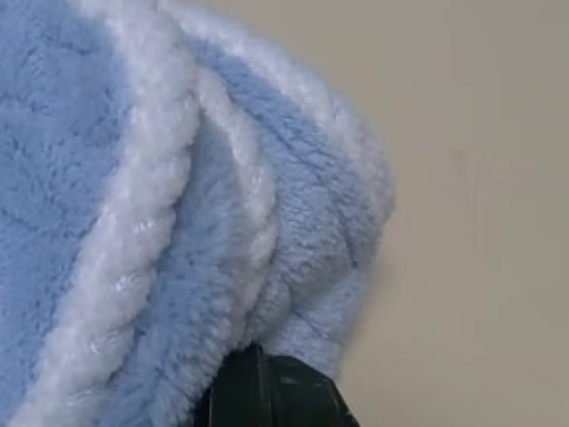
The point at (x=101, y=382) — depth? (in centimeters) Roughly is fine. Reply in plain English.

Relative to the camera, the point at (x=101, y=382) sits at a depth of 10 cm.

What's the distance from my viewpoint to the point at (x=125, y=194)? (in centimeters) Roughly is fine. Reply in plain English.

In camera coordinates, the point at (x=125, y=194) has a depth of 11 cm.

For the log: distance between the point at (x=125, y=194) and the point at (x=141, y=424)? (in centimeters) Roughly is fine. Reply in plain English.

From the point at (x=125, y=194) to the point at (x=141, y=424) it is 3 cm.

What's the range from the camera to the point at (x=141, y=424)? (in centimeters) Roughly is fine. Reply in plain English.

Looking through the camera, the point at (x=141, y=424) is about 10 cm away.

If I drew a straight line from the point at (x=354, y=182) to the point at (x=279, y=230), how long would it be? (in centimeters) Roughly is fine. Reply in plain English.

Taking depth into account, the point at (x=354, y=182) and the point at (x=279, y=230) are 2 cm apart.

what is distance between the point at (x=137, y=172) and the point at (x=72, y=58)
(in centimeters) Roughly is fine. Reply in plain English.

The Euclidean distance from the point at (x=137, y=172) to the point at (x=72, y=58) measures 3 cm.

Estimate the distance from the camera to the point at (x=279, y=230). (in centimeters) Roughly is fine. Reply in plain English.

In this image, the depth of the point at (x=279, y=230) is roughly 13 cm.

